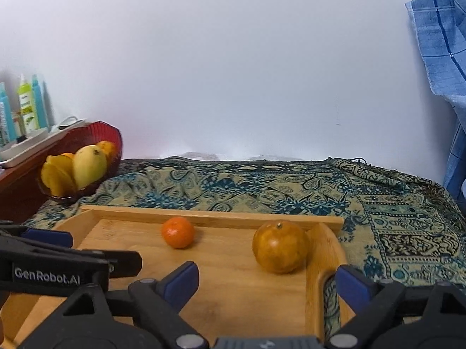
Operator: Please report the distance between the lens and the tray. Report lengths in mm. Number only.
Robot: 231
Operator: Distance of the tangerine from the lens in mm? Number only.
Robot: 275
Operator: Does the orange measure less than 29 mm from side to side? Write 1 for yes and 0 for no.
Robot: 0
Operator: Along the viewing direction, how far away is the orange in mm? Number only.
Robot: 232
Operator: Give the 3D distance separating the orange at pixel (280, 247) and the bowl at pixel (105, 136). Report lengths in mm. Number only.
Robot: 515
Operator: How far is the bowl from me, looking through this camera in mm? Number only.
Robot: 512
